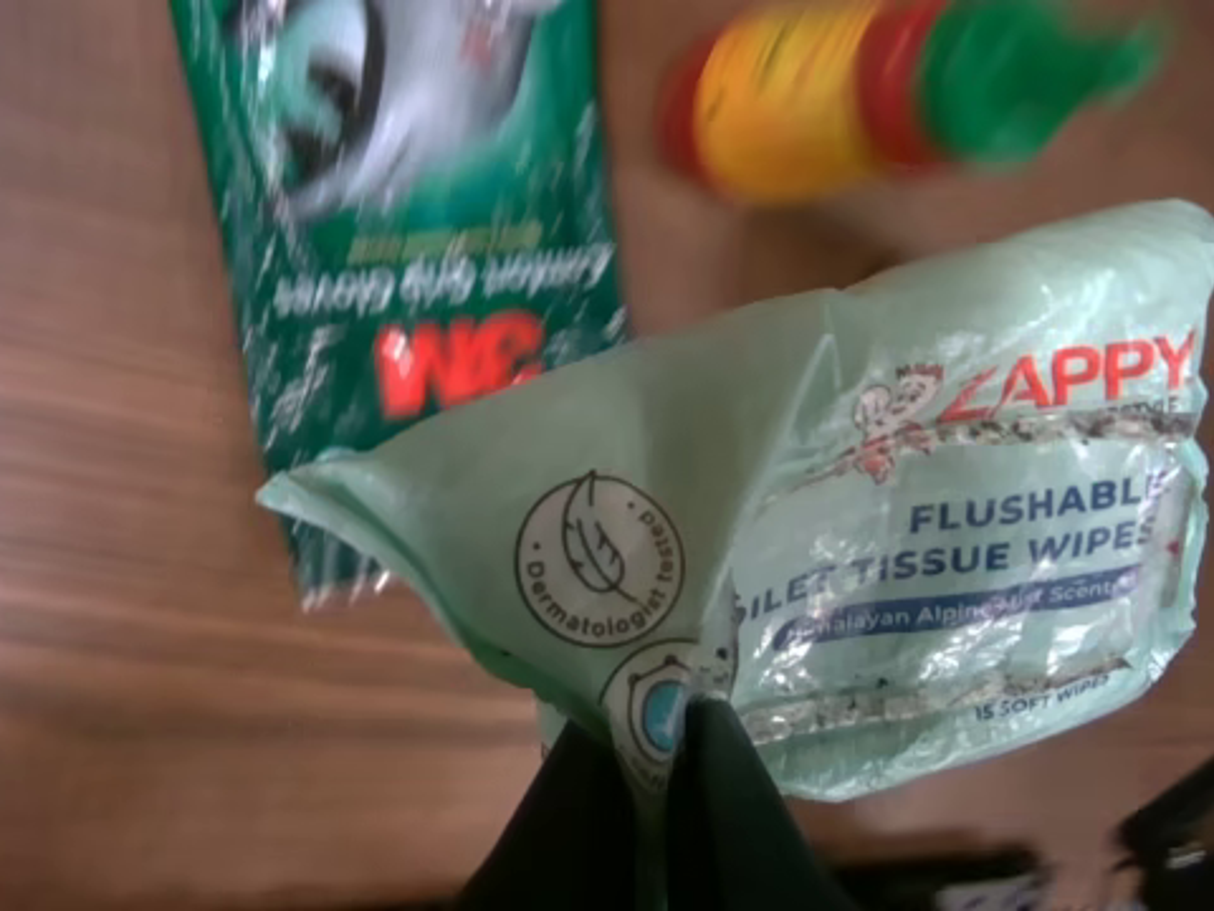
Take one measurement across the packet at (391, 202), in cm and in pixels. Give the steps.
Real size ≈ 13.2 cm
Edges: (222, 236), (599, 161)
Apparent size = √((599 - 222)² + (236 - 161)²) = 384 px
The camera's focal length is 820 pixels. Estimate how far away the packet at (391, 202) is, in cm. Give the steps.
Depth = focal length · real size / apparent size = 820 · 13.2 / 384 = 28.2 cm
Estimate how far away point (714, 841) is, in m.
0.064
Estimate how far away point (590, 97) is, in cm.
29.7
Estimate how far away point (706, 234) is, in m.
0.337
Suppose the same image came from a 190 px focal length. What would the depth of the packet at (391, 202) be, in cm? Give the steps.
Depth = focal length · real size / apparent size = 190 · 13.2 / 384 = 6.5 cm
